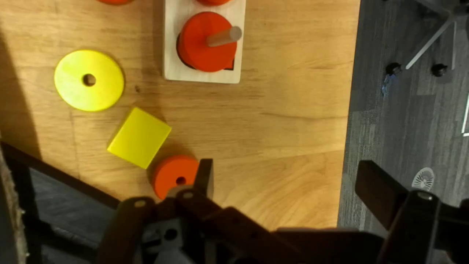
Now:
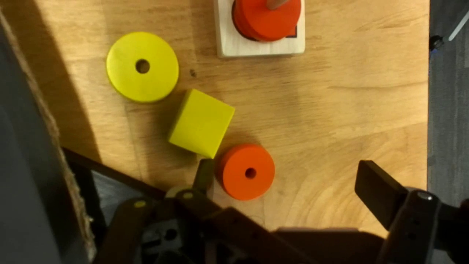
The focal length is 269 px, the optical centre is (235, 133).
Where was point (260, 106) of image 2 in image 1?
[197, 123]
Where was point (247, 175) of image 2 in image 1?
[178, 182]
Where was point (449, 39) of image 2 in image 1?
[406, 68]
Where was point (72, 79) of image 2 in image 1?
[21, 82]
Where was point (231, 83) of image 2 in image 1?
[173, 101]
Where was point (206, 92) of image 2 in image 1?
[148, 108]
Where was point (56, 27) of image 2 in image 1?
[10, 35]
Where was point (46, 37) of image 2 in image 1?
out of view
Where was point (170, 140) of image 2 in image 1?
[108, 148]
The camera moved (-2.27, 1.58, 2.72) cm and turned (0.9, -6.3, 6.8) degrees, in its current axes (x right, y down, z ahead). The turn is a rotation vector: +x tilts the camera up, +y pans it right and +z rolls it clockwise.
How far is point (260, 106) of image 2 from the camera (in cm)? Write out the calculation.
Same point in image 1: (197, 123)
Lens distortion: small
With the camera's turn undone = (197, 123) rotated by (-0.9, 6.3, -6.8) degrees = (226, 130)
Parallax in x = 226 - 260 = -34 px
Pixels from centre = 226 - 235 = -9 px
Depth = (focal length * move right - pixels from centre * move ahead) / parallax = (269 * (-2.27) - (-9) * 2.72) / (-34) = (-610.63 - (-24.48)) / (-34) = -586.15 / (-34) = 17.2 cm
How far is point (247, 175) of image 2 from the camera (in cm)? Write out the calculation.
Same point in image 1: (178, 182)
Lens distortion: small
With the camera's turn undone = (178, 182) rotated by (-0.9, 6.3, -6.8) degrees = (214, 190)
Parallax in x = 214 - 247 = -33 px
Pixels from centre = 214 - 235 = -21 px
Depth = (focal length * move right - pixels from centre * move ahead) / parallax = (269 * (-2.27) - (-21) * 2.72) / (-33) = (-610.63 - (-57.12)) / (-33) = -553.51 / (-33) = 16.8 cm
